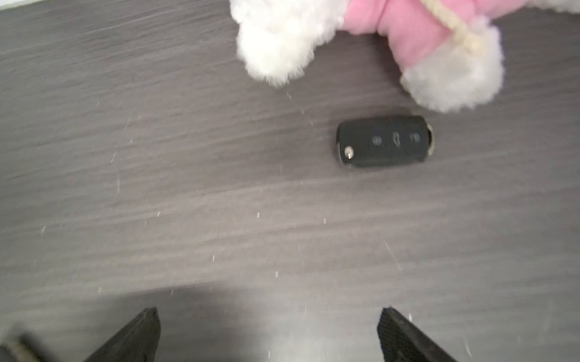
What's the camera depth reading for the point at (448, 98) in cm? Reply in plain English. Looks like 15.7 centimeters.
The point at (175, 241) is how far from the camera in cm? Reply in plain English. Estimated at 19.1 centimeters.
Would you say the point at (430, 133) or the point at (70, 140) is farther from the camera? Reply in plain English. The point at (70, 140) is further.
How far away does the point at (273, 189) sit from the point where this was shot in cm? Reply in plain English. The point at (273, 189) sits about 19.1 centimeters away.
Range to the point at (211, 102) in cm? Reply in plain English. Close to 20.3 centimeters.
